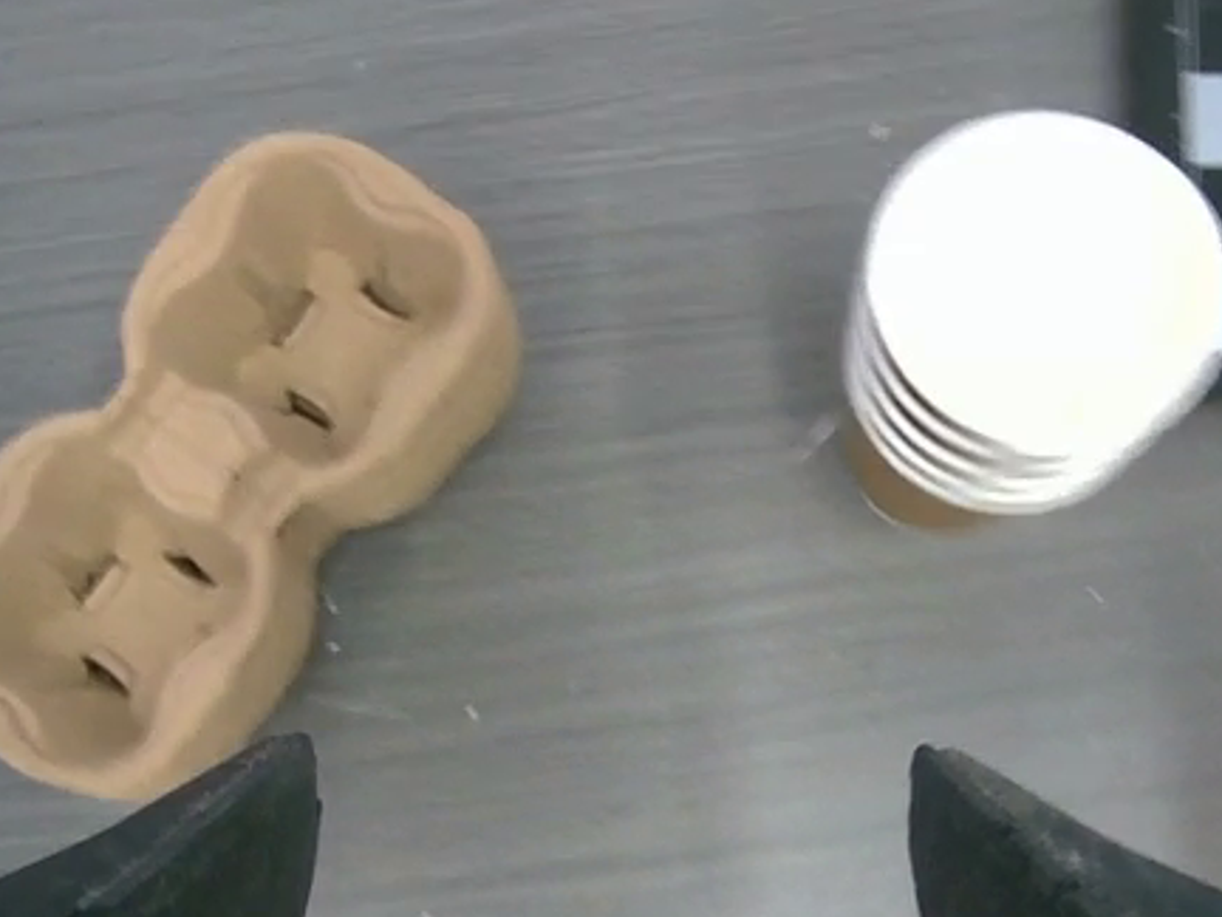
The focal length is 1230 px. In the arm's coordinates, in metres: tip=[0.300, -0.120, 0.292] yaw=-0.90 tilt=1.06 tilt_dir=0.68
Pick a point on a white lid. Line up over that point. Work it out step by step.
White lid: at (1050, 290)
Going straight down, the gripper lands at: (638, 829)
Offset right in the image ≈ 0.107 m
Offset up in the image ≈ 0.130 m
Image right, in the arm's axes = (cos(yaw), sin(yaw)) = (cos(-0.90), sin(-0.90)) = (0.622, -0.783)
Image up, in the arm's axes = (-sin(yaw), cos(yaw)) = (0.783, 0.622)
Move = offset right × image right + offset up × image up = 0.107 × (0.622, -0.783) + 0.130 × (0.783, 0.622) = (0.168, -0.003) m
Goal = tip + move = (0.300, -0.120) + (0.168, -0.003) = (0.468, -0.123) m
Distance to move = √(0.168² + (-0.003)²) = 0.168 m
Lined up to begin with (within 0.02 m)? 0.168 ≥ 0.02, so no
